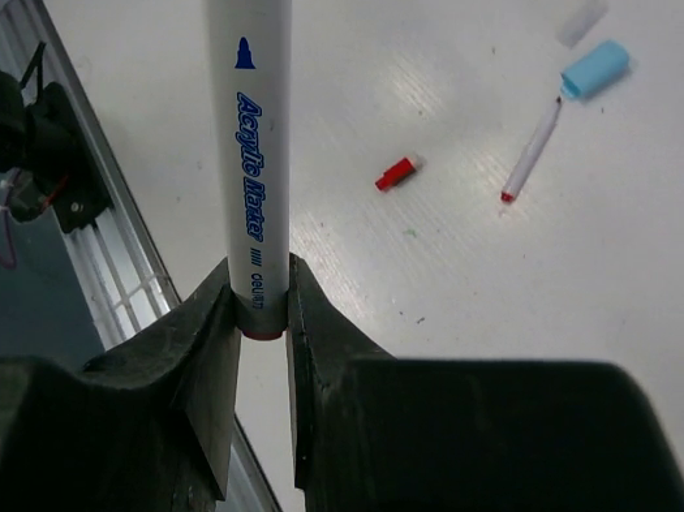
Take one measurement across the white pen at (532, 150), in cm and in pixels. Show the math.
True span: about 9.0 cm
Edge pixels: (504, 202), (561, 98)
Span in pixels = sqrt((561 - 504)^2 + (202 - 98)^2) = 119 px
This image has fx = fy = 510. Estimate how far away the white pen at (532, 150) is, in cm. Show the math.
Distance from the camera = focal length * true span / span in pixels = 510 * 9.0 / 119 = 38.6 cm
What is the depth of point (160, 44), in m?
0.586
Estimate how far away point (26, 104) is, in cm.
66.0
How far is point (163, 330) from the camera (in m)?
0.090
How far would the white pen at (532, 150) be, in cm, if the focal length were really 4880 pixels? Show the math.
Distance from the camera = focal length * true span / span in pixels = 4880 * 9.0 / 119 = 369.1 cm
